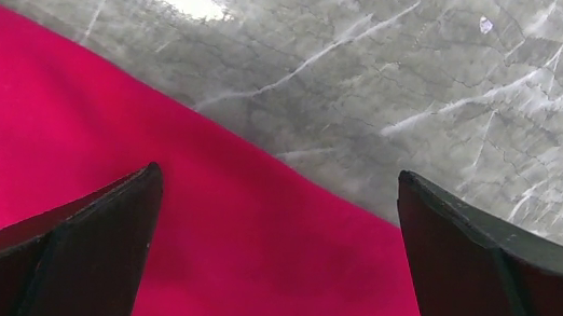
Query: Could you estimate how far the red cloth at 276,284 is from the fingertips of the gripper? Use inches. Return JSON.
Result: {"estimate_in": 2.4}
